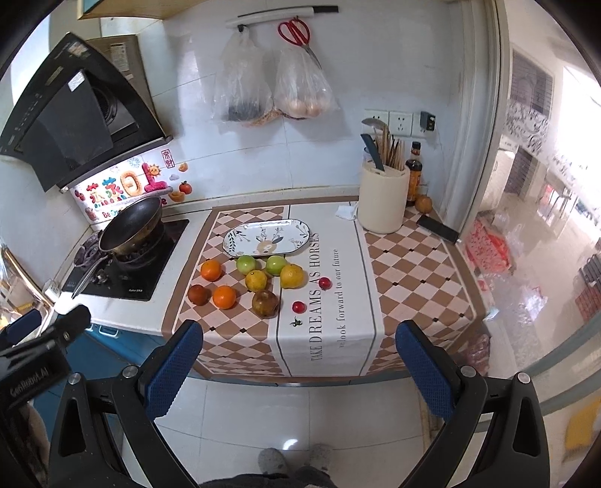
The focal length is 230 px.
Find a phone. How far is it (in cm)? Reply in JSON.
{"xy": [438, 229], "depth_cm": 68.0}
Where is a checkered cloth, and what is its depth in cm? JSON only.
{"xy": [406, 270], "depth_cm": 59.4}
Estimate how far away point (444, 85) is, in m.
0.509
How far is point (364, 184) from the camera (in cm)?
63.8
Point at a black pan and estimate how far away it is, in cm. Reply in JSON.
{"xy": [130, 225], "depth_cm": 76.9}
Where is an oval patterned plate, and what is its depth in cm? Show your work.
Position in the image: (267, 237)
Edges: (222, 243), (310, 234)
Size in the image = sqrt((310 - 222)^2 + (243 - 234)^2) = 88 px
Physical size ≈ 28.1 cm
Depth = focal length * physical size / size in the image = 230 * 28.1 / 88 = 73.4 cm
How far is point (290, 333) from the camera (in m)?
0.509
